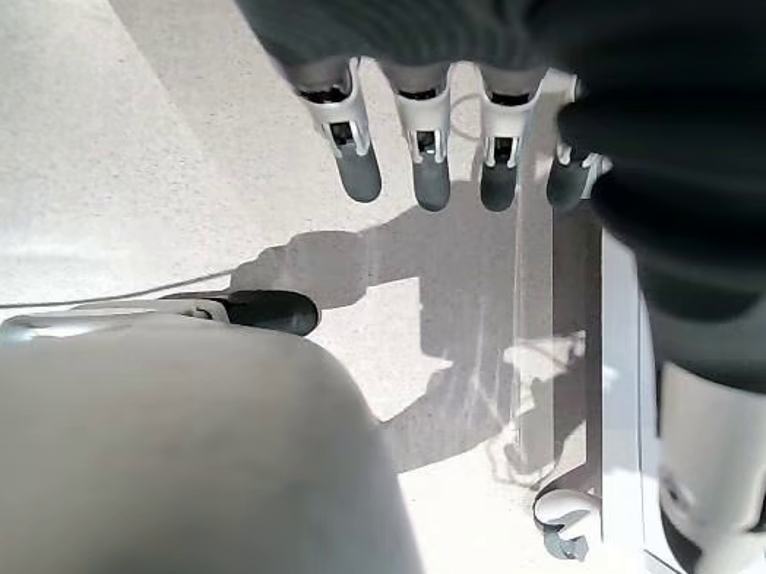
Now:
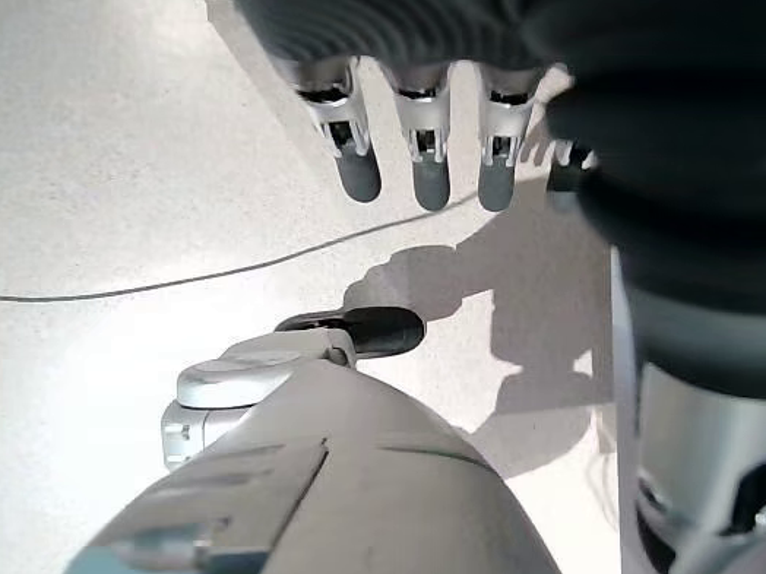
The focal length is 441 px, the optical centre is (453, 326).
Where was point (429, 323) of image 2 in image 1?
[325, 310]
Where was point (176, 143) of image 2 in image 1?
[35, 94]
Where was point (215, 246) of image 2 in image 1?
[76, 209]
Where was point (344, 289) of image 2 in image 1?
[230, 269]
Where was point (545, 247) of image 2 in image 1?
[445, 239]
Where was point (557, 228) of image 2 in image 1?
[457, 222]
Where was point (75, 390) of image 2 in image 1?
out of view
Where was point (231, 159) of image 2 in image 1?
[102, 118]
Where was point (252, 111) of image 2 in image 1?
[130, 69]
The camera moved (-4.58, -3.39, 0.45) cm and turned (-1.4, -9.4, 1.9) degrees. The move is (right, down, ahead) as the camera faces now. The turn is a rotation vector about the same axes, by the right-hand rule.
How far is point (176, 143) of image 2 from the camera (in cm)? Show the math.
In image 1: (35, 94)
Lens distortion: small
With the camera's turn undone = (35, 94) rotated by (1.4, 9.4, -1.9) degrees = (145, 122)
Shift in x = 145 − 176 = -31 px
Pixels from centre = 145 − 453 = -308 px
Depth = (focal length × move right − pixels from centre × move ahead) ÷ shift = (441 × (-4.58) − (-308) × 0.45) ÷ (-31) = (-2019.78 − (-138.6)) ÷ (-31) = -1881.18 ÷ (-31) = 60.7 cm
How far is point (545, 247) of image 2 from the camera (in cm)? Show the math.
In image 1: (445, 239)
Lens distortion: small
With the camera's turn undone = (445, 239) rotated by (1.4, 9.4, -1.9) degrees = (515, 226)
Shift in x = 515 − 545 = -30 px
Pixels from centre = 515 − 453 = 62 px
Depth = (focal length × move right − pixels from centre × move ahead) ÷ shift = (441 × (-4.58) − 62 × 0.45) ÷ (-30) = (-2019.78 − 27.9) ÷ (-30) = -2047.68 ÷ (-30) = 68.3 cm
